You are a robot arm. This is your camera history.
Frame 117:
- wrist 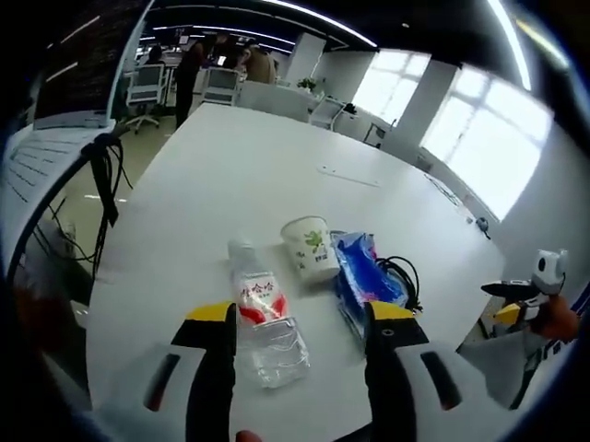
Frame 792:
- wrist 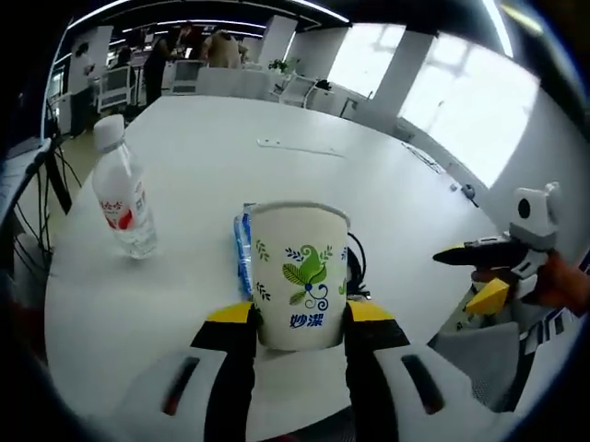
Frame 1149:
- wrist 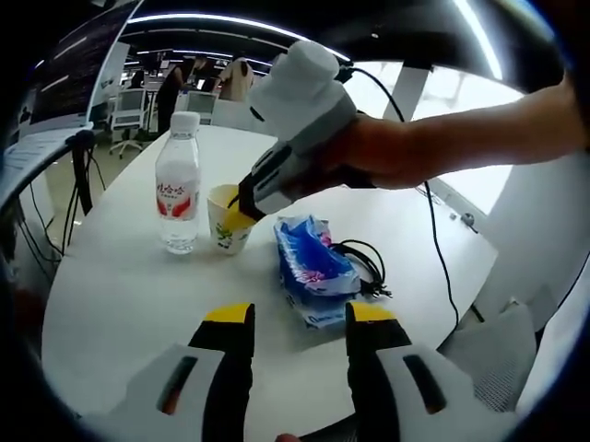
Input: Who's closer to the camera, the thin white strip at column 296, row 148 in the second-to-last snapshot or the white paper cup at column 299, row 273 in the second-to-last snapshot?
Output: white paper cup
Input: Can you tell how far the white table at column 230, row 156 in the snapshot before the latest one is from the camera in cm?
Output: 42.1
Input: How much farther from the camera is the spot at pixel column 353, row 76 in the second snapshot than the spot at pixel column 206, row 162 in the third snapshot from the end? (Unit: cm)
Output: 266.8
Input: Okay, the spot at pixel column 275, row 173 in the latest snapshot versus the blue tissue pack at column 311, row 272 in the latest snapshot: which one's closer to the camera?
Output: spot at pixel column 275, row 173 in the latest snapshot
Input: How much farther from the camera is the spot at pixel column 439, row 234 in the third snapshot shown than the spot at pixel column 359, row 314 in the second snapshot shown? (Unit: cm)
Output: 58.3
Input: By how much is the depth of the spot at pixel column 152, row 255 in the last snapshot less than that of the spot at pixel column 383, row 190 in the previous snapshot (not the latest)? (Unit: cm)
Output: 34.4
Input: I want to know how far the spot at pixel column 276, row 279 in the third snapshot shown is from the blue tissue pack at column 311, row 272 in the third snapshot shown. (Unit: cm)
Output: 5.1
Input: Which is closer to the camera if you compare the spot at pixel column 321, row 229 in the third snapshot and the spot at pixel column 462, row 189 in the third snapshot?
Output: spot at pixel column 321, row 229 in the third snapshot
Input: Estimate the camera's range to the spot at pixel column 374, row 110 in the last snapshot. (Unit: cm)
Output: 316.0
